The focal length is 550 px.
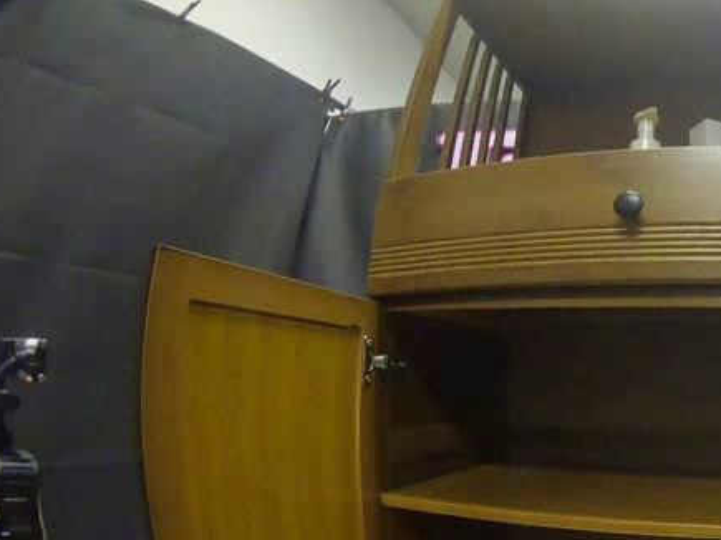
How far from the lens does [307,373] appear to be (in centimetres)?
47.8

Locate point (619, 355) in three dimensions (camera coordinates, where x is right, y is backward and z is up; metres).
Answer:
(0.400, -0.742, -0.147)

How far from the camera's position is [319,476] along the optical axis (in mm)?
469

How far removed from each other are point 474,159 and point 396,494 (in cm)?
58.1

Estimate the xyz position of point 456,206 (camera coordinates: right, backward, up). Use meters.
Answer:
(0.093, -0.535, 0.072)

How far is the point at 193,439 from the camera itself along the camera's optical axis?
14.77 inches

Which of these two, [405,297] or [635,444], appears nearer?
[405,297]

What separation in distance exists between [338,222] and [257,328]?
1062 mm

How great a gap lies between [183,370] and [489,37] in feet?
2.551

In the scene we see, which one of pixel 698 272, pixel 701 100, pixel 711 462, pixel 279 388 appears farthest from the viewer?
pixel 701 100

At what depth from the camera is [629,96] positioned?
853mm

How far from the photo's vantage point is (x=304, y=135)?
150.8cm

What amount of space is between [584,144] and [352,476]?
734 mm

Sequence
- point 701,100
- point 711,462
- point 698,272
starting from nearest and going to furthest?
point 698,272, point 711,462, point 701,100

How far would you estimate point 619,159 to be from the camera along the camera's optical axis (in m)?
0.448

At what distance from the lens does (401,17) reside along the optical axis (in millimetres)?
2312

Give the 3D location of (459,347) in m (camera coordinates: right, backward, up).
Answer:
(0.136, -0.711, -0.119)

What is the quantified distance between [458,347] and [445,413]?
0.107m

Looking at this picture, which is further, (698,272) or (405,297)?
(405,297)

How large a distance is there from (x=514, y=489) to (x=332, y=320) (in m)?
0.290

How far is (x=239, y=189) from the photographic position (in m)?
1.326

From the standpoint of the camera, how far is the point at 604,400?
2.413ft

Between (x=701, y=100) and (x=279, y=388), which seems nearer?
(x=279, y=388)
